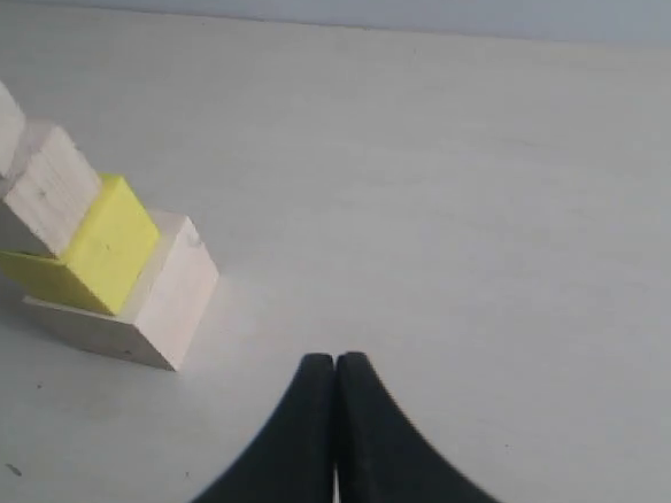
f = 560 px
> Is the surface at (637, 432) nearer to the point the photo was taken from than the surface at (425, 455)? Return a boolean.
False
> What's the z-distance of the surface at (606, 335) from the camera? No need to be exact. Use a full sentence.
In camera coordinates, the surface at (606, 335) has a depth of 384 millimetres.
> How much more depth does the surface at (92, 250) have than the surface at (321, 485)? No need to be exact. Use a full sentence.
In this image, the surface at (92, 250) is behind the surface at (321, 485) by roughly 231 millimetres.
